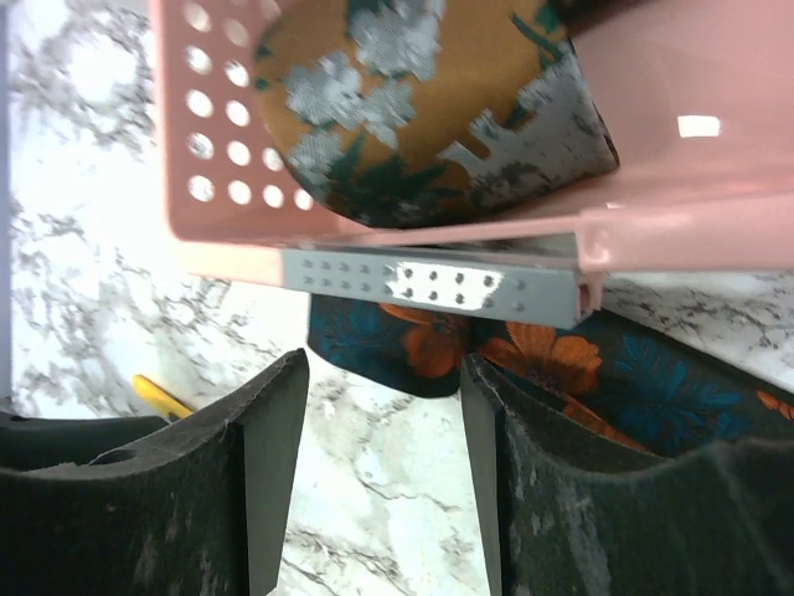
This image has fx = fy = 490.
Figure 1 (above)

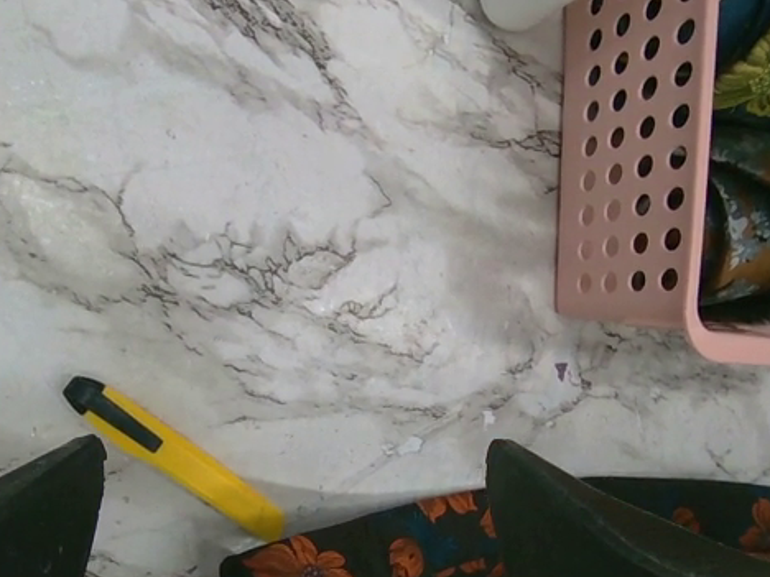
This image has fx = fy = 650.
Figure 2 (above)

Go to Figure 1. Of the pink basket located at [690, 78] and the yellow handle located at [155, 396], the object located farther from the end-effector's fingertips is the yellow handle.
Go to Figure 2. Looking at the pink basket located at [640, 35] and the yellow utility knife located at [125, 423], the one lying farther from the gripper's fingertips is the pink basket.
